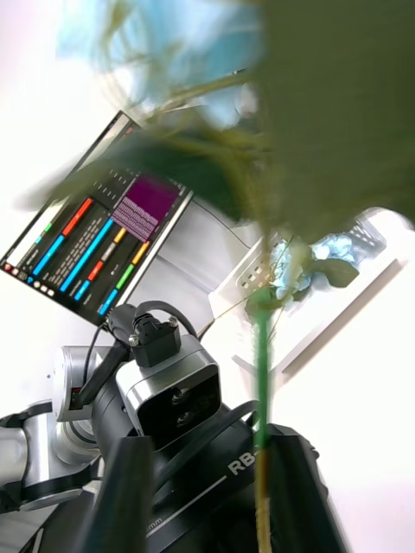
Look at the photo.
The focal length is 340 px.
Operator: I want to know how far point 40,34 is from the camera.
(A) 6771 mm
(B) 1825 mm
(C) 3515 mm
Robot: B
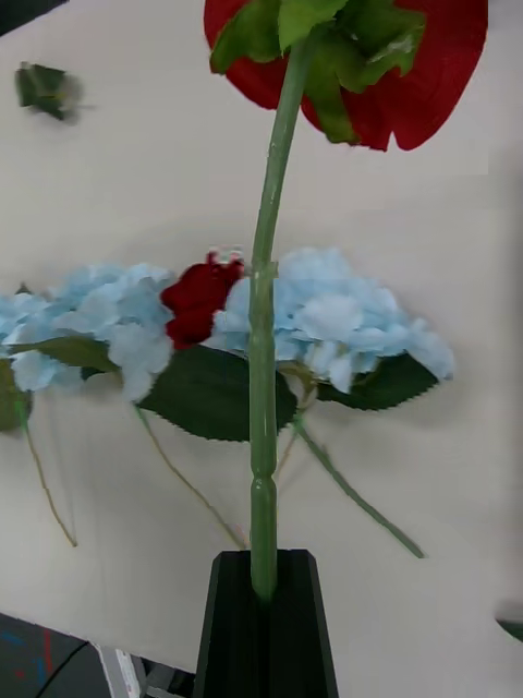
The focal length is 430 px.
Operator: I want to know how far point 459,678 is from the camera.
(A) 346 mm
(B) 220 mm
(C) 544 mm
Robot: A
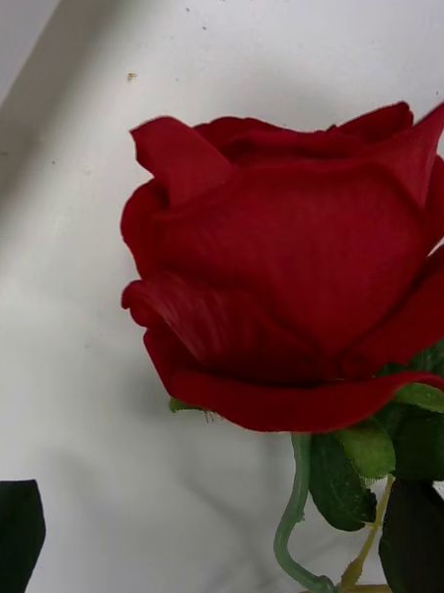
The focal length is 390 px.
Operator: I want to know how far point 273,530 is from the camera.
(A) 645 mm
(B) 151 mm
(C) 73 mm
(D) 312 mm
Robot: B
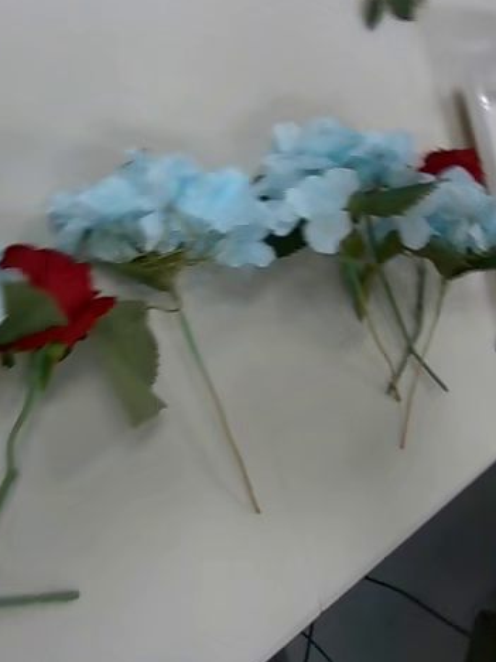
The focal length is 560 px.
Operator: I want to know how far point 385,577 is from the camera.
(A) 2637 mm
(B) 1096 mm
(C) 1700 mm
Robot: C
